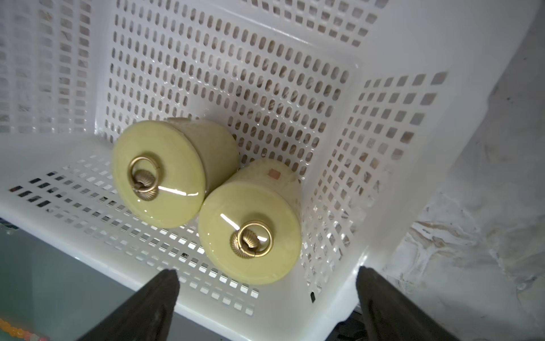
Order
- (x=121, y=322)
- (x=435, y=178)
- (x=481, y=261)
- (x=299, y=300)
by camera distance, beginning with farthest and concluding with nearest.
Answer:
(x=481, y=261) > (x=299, y=300) > (x=435, y=178) > (x=121, y=322)

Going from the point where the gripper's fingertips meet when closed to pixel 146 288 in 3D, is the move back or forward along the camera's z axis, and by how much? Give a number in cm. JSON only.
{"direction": "back", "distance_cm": 1.7}

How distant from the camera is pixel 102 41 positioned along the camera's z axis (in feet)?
0.698

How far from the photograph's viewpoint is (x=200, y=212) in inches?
5.74

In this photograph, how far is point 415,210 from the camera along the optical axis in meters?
0.104

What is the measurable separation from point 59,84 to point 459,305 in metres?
0.502

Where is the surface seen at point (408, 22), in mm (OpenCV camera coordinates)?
(85, -84, 116)

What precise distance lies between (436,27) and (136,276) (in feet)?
0.857

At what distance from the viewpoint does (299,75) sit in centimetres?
19.0

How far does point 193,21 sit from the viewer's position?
7.68 inches

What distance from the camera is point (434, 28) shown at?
4.09 inches

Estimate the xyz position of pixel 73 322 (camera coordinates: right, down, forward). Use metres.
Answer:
(-0.377, 0.275, 0.369)

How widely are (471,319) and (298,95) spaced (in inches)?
12.44

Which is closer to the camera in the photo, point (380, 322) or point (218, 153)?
point (380, 322)

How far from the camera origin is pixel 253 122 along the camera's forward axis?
8.25 inches

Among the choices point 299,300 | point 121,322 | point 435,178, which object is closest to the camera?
point 121,322

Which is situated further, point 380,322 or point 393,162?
point 393,162

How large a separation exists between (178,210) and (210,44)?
0.157 metres

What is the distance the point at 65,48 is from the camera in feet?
0.637

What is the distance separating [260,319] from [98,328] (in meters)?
0.129

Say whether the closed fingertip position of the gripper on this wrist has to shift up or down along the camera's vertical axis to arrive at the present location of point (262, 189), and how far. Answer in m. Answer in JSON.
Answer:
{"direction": "up", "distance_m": 0.038}

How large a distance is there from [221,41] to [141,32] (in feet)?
0.312

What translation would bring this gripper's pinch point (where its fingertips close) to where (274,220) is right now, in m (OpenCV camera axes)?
(0.004, -0.019, 0.033)

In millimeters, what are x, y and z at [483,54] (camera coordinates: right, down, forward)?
(95, -47, 85)

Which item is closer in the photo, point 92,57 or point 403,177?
point 403,177

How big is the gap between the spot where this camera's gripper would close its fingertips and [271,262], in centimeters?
4.2

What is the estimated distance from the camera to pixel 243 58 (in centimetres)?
19.4
